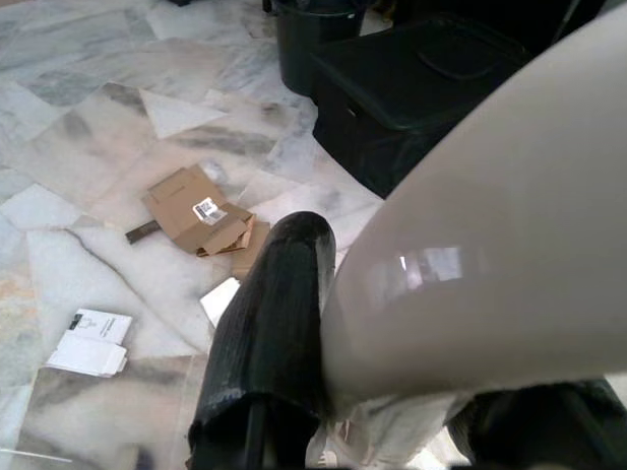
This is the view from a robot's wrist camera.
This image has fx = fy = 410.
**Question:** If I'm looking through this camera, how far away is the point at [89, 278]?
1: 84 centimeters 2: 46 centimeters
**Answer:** 1: 84 centimeters

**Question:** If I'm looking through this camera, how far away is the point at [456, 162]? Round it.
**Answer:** 7 centimeters

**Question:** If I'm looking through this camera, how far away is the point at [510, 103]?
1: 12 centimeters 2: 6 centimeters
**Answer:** 2: 6 centimeters

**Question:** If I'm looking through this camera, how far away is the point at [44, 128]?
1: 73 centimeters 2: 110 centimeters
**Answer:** 2: 110 centimeters

